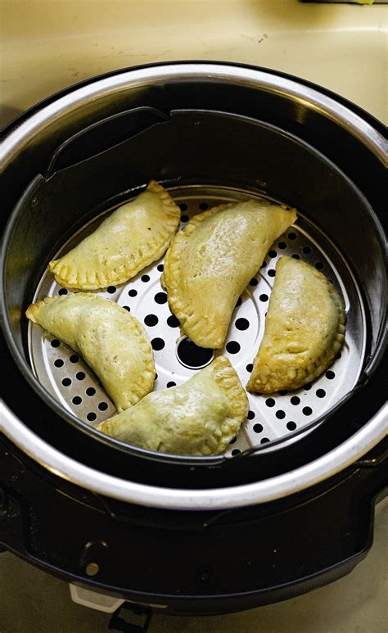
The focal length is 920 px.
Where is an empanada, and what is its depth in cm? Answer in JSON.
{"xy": [187, 415], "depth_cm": 52.5}
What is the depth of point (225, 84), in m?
0.57
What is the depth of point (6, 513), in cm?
46.8
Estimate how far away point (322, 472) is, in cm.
46.6
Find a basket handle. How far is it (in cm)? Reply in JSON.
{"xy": [103, 137], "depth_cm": 57.9}
